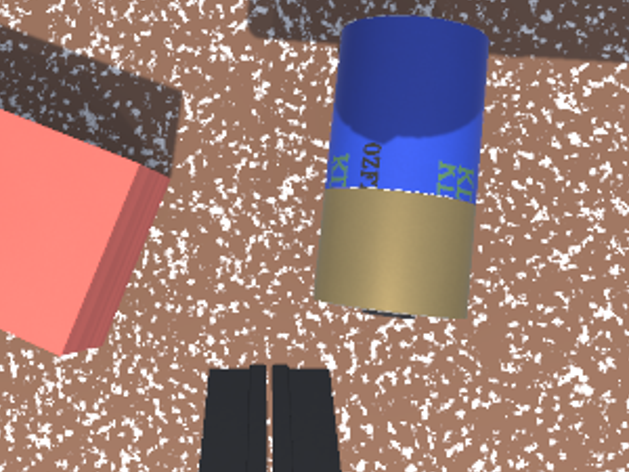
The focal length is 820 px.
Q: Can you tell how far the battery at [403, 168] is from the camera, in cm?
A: 16.6 cm, roughly.
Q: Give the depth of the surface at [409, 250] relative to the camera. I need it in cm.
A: I'd estimate 16.5 cm.
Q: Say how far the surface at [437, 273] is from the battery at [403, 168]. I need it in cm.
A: Just about 2.2 cm.
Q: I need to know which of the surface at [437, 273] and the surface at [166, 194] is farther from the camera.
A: The surface at [166, 194] is deeper.
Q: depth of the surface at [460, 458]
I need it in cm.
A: 19.5 cm or so.
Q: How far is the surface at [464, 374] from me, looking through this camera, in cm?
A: About 19.5 cm from the camera.
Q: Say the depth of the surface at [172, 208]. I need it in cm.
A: The camera is 20.3 cm from the surface at [172, 208].
